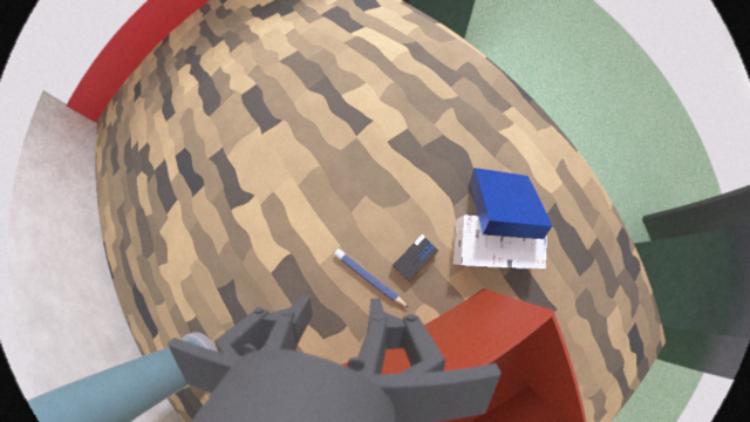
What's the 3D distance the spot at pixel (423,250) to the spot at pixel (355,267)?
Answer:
3.6 in
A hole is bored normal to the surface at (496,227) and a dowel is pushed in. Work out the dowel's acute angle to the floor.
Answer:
35°
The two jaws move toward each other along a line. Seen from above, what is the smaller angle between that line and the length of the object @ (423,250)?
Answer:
45°
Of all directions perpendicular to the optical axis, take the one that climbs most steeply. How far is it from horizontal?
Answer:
11°
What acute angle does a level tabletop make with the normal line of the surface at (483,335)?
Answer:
0°
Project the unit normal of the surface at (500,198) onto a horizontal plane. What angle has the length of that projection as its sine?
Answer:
35°
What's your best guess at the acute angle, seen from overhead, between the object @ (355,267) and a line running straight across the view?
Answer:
38°
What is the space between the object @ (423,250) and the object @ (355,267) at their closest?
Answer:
0.9 in
